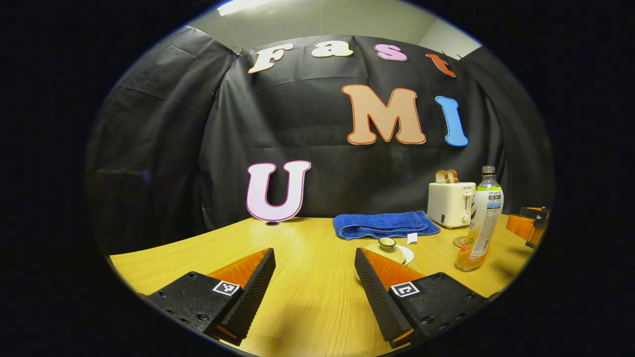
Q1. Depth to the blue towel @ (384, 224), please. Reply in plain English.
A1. From the lens, the blue towel @ (384, 224) is about 461 millimetres away.

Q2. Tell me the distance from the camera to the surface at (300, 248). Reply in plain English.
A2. The range from the camera to the surface at (300, 248) is 372 millimetres.

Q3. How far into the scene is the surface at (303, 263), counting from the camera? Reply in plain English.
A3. Relative to the camera, the surface at (303, 263) sits at a depth of 289 millimetres.

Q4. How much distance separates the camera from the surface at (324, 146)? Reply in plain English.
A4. The surface at (324, 146) is at a depth of 676 millimetres.

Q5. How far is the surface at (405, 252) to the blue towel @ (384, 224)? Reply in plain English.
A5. Measured in 3D, the distance from the surface at (405, 252) to the blue towel @ (384, 224) is 270 millimetres.

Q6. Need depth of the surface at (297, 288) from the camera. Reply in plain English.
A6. The estimated depth of the surface at (297, 288) from the camera is 198 millimetres.

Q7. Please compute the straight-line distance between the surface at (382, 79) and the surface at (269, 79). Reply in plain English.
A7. A straight line from the surface at (382, 79) to the surface at (269, 79) would be 600 millimetres long.

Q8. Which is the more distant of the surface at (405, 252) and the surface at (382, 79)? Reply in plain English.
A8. Of the surface at (405, 252) and the surface at (382, 79), the one with the larger depth is the surface at (382, 79).

